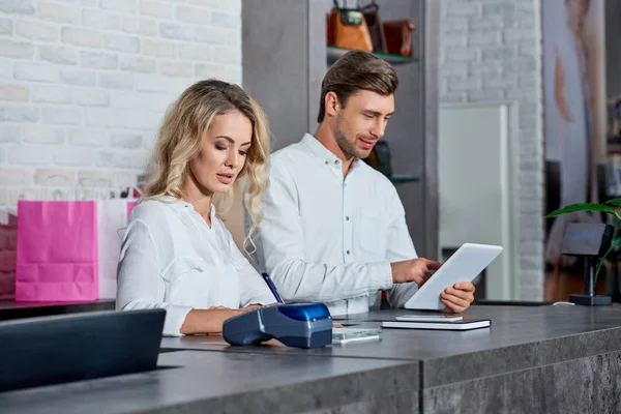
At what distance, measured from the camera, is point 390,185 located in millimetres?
3844

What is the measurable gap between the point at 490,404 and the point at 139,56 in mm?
2658

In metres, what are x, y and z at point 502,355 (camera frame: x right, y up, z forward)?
(0.39, -0.30, 2.12)

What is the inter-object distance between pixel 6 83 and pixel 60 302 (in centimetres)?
85

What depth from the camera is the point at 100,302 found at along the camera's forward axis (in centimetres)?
369

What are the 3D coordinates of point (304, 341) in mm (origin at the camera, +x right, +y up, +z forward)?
(-11, -260, 2053)

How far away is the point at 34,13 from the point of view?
3.95 meters

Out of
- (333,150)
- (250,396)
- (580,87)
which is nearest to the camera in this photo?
(250,396)

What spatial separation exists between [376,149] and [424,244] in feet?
1.81

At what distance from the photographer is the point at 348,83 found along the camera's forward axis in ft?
11.7

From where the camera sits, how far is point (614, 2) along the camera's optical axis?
6.64 m

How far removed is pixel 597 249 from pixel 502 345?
1.53 meters

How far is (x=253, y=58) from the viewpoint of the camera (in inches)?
180

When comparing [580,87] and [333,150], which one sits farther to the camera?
[580,87]

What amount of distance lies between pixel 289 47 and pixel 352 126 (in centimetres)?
103

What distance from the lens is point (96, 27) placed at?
4152 millimetres

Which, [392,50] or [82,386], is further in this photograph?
[392,50]

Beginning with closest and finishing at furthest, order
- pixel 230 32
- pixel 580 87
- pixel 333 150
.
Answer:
1. pixel 333 150
2. pixel 230 32
3. pixel 580 87

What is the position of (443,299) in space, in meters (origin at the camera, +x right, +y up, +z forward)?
(0.37, -0.26, 2.98)

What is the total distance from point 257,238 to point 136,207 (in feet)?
2.68

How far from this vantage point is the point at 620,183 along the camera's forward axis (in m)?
6.64

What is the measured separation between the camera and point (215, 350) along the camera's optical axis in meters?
2.09
